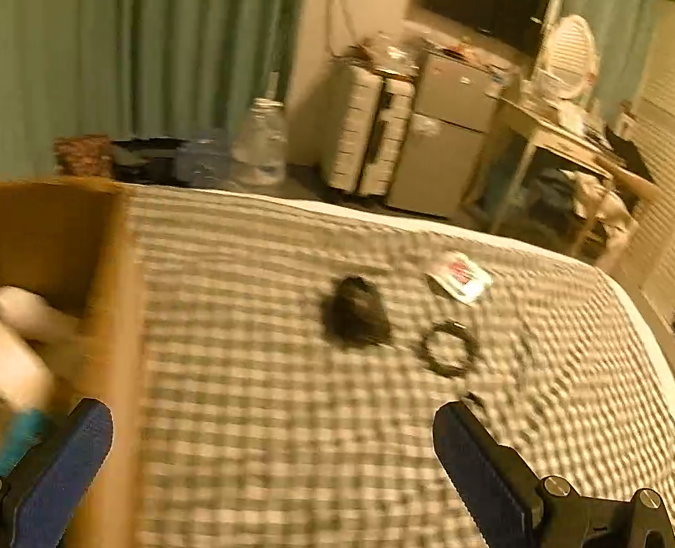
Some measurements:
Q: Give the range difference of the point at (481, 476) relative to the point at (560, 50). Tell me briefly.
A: Looks like -61.5 inches.
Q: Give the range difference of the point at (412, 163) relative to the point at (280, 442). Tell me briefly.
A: Looks like 56.7 inches.
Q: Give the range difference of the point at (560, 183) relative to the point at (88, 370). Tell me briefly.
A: Looks like 54.4 inches.
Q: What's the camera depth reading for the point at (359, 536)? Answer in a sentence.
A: The camera is 9.4 inches from the point at (359, 536).
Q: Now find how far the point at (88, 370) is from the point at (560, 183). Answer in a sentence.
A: I'd say 72.3 inches.
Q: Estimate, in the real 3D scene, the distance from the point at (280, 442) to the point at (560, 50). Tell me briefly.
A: Roughly 91.6 inches.
